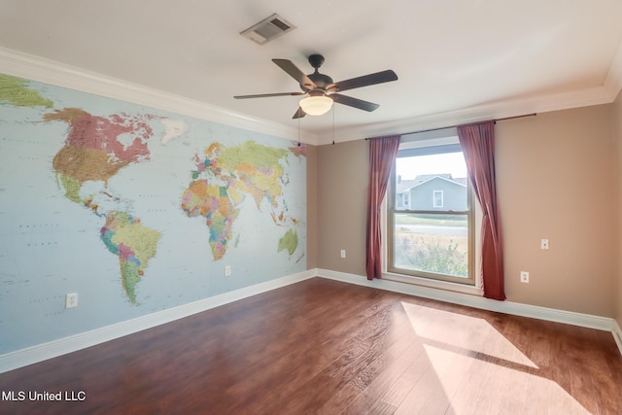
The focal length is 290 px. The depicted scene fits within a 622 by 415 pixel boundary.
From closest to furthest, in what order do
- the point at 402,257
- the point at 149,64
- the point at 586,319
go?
the point at 149,64 → the point at 586,319 → the point at 402,257

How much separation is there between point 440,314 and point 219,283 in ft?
9.12

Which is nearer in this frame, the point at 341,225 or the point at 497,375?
the point at 497,375

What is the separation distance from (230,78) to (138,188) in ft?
4.89

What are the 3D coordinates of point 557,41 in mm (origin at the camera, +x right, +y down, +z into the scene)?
(1821, -1228, 2154)

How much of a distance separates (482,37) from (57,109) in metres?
3.52

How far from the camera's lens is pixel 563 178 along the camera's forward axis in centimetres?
321

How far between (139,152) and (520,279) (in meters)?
4.54

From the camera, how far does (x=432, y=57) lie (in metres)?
2.42

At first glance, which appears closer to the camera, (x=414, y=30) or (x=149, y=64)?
(x=414, y=30)

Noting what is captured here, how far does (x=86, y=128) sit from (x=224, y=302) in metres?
2.47

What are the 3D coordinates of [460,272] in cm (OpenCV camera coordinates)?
(203, 89, 396)

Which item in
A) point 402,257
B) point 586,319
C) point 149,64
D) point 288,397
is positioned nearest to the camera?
point 288,397

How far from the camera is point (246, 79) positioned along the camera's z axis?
2.81 metres

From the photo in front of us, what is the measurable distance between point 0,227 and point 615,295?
5.59m

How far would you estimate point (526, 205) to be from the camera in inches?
135

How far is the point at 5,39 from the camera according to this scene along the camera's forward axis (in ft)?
7.02

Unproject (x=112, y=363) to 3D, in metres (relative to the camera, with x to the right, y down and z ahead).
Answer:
(-1.65, 1.30, 2.42)

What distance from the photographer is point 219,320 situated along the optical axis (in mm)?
3316

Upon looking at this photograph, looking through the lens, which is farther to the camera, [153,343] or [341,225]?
[341,225]

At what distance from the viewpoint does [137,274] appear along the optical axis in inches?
119

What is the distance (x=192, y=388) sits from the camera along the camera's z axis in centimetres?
210

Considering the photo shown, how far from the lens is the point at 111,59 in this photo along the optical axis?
8.05 feet
